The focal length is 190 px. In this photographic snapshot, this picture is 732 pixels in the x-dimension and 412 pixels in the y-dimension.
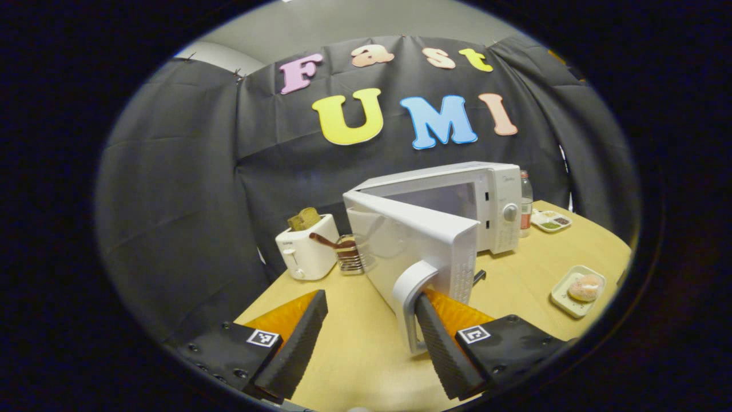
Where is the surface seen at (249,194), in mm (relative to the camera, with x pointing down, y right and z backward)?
(-78, -594, -799)

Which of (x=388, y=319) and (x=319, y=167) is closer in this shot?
(x=388, y=319)

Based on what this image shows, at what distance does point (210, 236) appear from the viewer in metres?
0.559

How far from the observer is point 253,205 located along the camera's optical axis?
807 millimetres

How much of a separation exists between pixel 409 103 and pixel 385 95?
0.125 metres

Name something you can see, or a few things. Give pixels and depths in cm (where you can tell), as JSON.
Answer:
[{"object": "table", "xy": [355, 348]}, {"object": "bottle", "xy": [525, 203]}, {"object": "door handle", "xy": [413, 297], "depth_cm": 11.7}, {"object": "wire rack", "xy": [350, 257]}, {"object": "divided tray", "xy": [550, 220]}]

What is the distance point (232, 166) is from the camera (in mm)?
723

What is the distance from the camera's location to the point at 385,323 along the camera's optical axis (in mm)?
291

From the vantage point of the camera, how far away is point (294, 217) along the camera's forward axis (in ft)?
1.761

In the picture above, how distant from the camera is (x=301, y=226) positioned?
1.728 ft

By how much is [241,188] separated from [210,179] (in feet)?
0.612

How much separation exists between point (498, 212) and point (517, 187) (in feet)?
0.291

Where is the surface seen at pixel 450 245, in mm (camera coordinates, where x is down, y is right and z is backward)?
(27, 55, -107)

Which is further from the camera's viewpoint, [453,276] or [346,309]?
[346,309]

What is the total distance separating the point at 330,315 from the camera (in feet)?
1.108

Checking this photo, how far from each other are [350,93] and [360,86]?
0.070 metres

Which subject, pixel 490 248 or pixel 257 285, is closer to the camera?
pixel 490 248

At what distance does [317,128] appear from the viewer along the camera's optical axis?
0.764 metres
